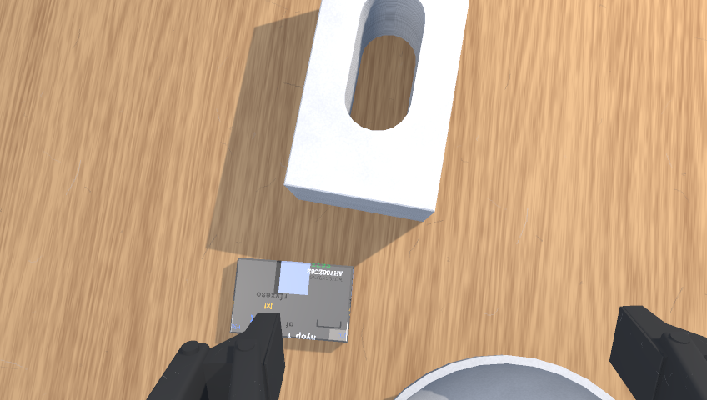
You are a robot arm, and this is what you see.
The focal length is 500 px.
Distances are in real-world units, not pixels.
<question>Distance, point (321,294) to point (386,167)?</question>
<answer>Roughly 6cm</answer>
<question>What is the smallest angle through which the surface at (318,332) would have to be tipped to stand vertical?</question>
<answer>Roughly 90°</answer>
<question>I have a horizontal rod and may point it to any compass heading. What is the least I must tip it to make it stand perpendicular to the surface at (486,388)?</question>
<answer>Roughly 51°</answer>
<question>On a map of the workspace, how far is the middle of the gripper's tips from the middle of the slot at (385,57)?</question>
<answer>Roughly 10cm</answer>
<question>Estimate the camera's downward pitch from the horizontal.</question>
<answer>Roughly 82°</answer>
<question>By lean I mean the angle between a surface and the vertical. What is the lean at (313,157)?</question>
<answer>Roughly 90°</answer>
